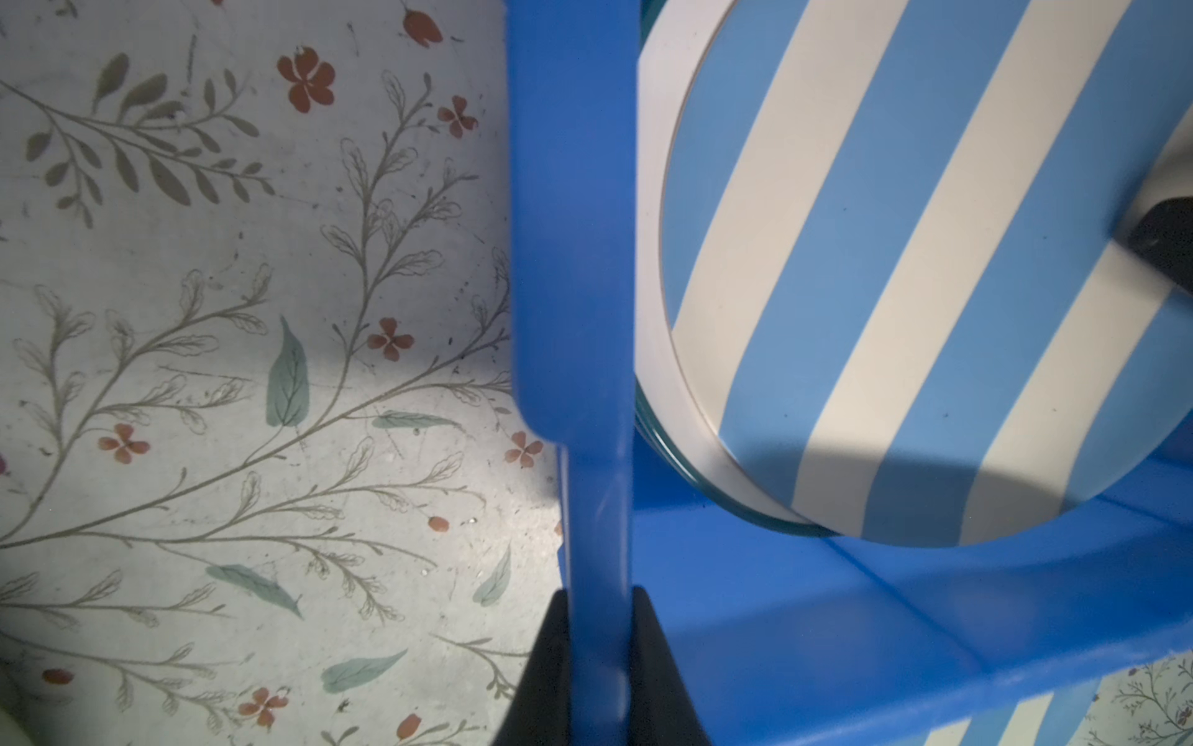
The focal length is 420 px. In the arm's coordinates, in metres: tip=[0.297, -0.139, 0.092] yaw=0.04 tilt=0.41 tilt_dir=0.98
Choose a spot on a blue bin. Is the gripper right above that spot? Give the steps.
Blue bin: pixel (839, 641)
Where the gripper would land: (593, 615)
Error right in the image ~ 0.069 m
Error up in the image ~ -0.021 m
Image right, in the arm's axes = (cos(yaw), sin(yaw)) = (cos(0.04), sin(0.04)) = (0.999, 0.040)
Image up, in the arm's axes = (-sin(yaw), cos(yaw)) = (-0.040, 0.999)
Move = error right * image right + error up * image up = 0.069 * (0.999, 0.040) + (-0.021) * (-0.040, 0.999) = (0.070, -0.018) m
New position = tip + move = (0.297, -0.139) + (0.070, -0.018) = (0.367, -0.157) m
Length of the move = sqrt(0.070**2 + (-0.018)**2) = 0.072 m
Lined up (within 0.02 m)? 0.072 >= 0.02, so no
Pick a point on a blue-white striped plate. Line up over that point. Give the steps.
Blue-white striped plate: pixel (917, 361)
Where the gripper would land: (593, 615)
Error right in the image ~ 0.119 m
Error up in the image ~ 0.047 m
Image right, in the arm's axes = (cos(yaw), sin(yaw)) = (cos(0.04), sin(0.04)) = (0.999, 0.040)
Image up, in the arm's axes = (-sin(yaw), cos(yaw)) = (-0.040, 0.999)
Move = error right * image right + error up * image up = 0.119 * (0.999, 0.040) + 0.047 * (-0.040, 0.999) = (0.117, 0.052) m
New position = tip + move = (0.297, -0.139) + (0.117, 0.052) = (0.414, -0.087) m
Length of the move = sqrt(0.117**2 + 0.052**2) = 0.128 m
Lined up before moving (within 0.02 m)? 0.128 >= 0.02, so no
